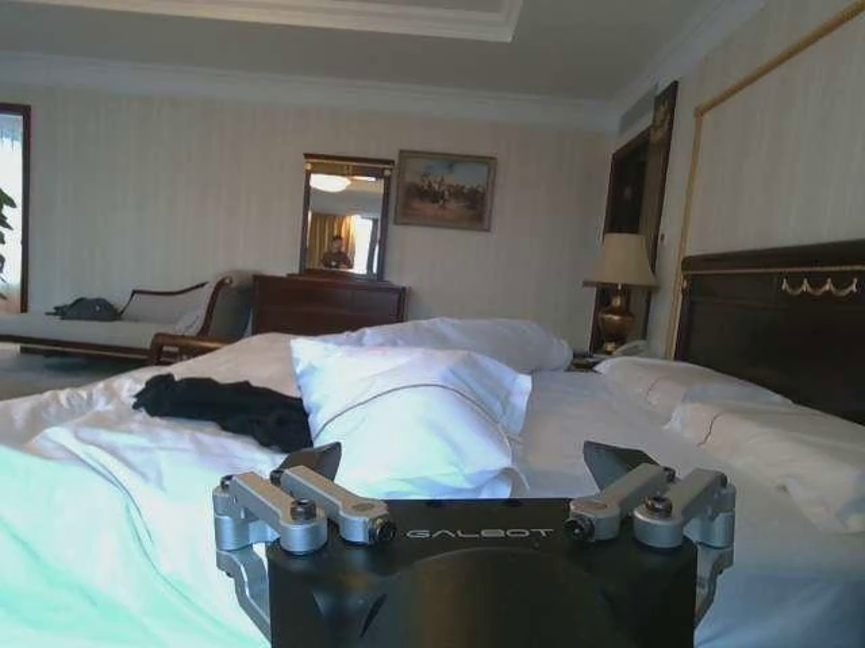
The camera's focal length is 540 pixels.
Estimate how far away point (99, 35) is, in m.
3.60
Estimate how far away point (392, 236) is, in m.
4.19
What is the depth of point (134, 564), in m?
0.81
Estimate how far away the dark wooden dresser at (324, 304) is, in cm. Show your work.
Real size ≈ 109.1 cm
Endpoints: (253, 304), (404, 304)
Size in the image = 404 − 253 = 151 px
Depth = focal length × real size / size in the image = 540 × 109.1 / 151 = 390.2 cm
